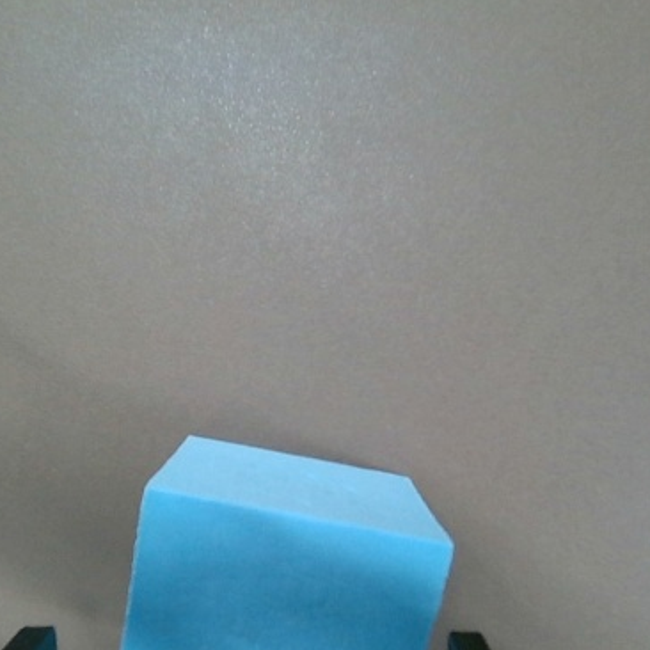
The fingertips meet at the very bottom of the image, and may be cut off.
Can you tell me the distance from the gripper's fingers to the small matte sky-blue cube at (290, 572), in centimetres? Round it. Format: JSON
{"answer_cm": 4}
